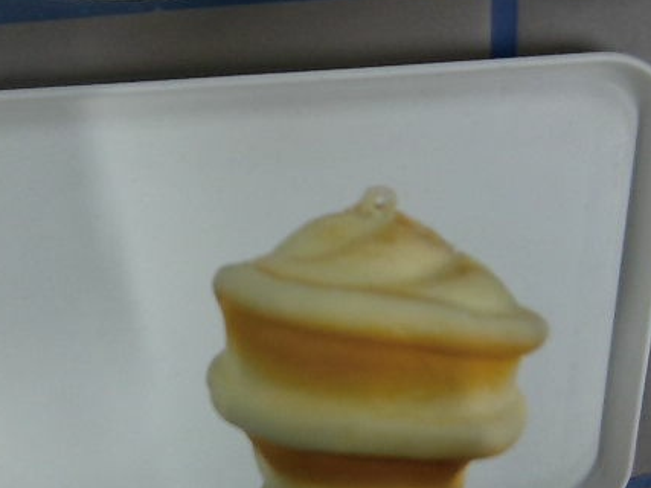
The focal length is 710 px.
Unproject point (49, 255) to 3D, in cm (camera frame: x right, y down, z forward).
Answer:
(-10.7, 0.4, 27.2)

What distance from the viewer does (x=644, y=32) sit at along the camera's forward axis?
10.51 inches

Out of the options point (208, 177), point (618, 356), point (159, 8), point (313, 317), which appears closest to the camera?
point (313, 317)

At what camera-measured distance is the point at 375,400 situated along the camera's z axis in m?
0.115

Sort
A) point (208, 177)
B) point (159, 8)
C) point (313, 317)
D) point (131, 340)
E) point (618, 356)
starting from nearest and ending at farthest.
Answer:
1. point (313, 317)
2. point (159, 8)
3. point (208, 177)
4. point (131, 340)
5. point (618, 356)

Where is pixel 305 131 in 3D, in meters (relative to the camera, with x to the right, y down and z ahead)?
(-0.007, -0.042, 0.265)

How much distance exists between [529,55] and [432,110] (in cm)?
4.1

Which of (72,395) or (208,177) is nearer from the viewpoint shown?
(208,177)

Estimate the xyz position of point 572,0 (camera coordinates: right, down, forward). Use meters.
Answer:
(0.089, -0.088, 0.260)

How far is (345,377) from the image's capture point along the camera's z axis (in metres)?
0.114

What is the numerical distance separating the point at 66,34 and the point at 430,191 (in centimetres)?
14.6

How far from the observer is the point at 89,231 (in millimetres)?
270

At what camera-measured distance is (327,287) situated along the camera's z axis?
0.379ft

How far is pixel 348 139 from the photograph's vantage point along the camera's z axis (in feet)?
0.879

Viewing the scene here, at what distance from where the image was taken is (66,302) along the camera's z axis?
0.918ft

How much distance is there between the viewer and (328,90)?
260 mm

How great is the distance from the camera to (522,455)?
1.091 ft

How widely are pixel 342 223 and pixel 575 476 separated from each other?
0.891 feet

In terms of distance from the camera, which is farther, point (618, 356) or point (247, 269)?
point (618, 356)

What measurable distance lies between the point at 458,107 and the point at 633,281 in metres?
0.108

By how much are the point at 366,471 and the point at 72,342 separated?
202 mm

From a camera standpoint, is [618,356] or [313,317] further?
[618,356]

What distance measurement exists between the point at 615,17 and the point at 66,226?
219mm
